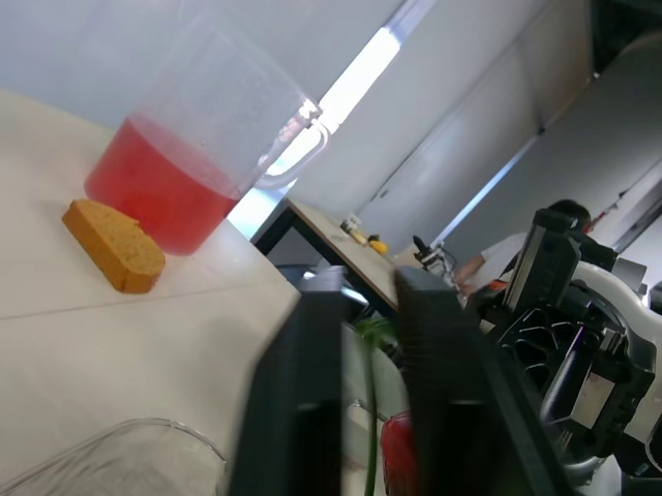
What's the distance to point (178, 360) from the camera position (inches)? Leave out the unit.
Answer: 14.1
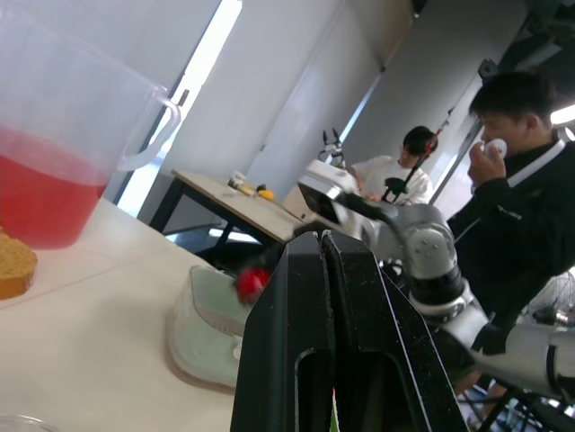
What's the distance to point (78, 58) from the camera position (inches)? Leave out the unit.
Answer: 16.0
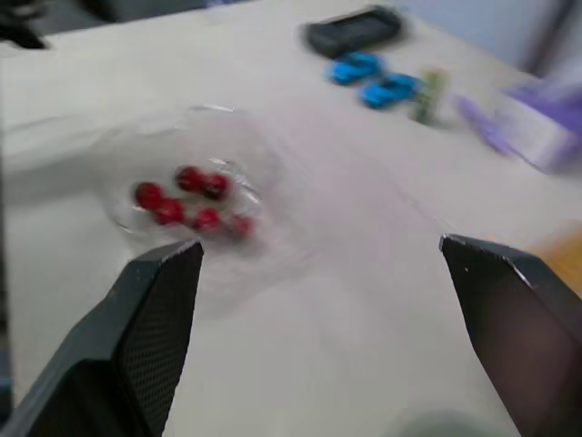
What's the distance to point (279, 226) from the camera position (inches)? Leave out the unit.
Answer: 14.4
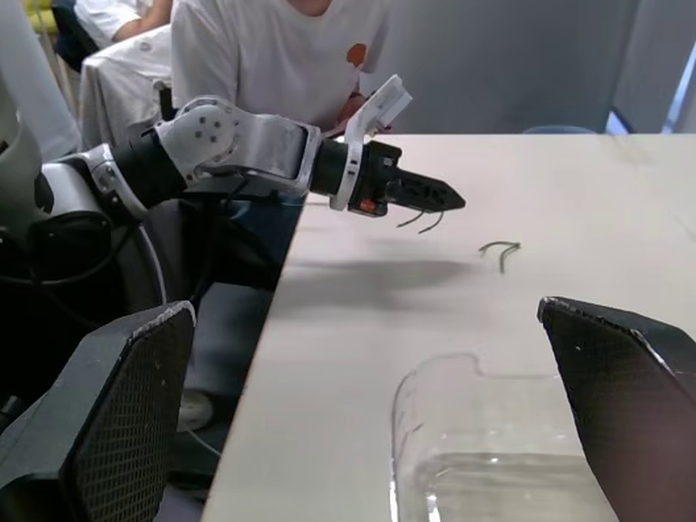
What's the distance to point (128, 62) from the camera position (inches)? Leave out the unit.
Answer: 40.7
